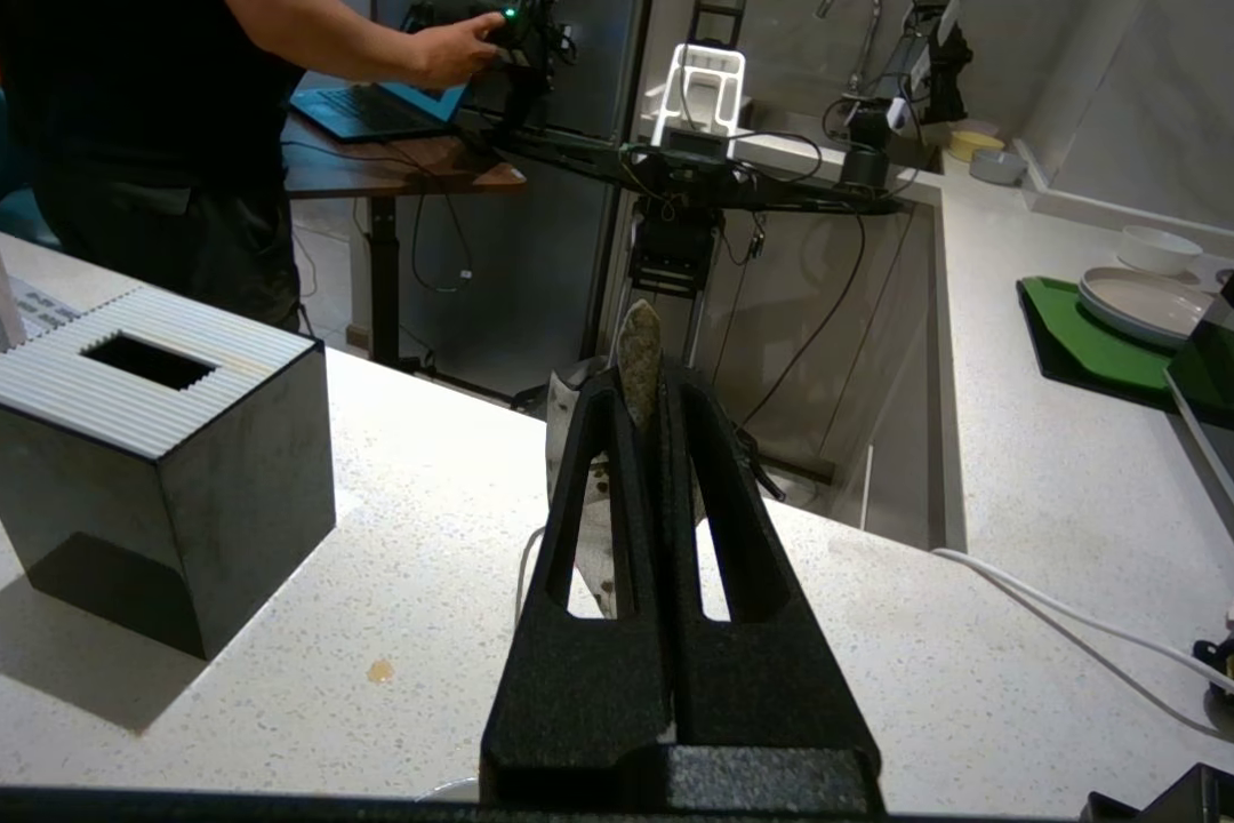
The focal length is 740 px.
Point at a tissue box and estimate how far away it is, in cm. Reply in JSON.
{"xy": [142, 424], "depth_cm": 36.4}
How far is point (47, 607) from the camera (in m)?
0.446
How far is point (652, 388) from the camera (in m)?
0.126
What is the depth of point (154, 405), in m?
0.377
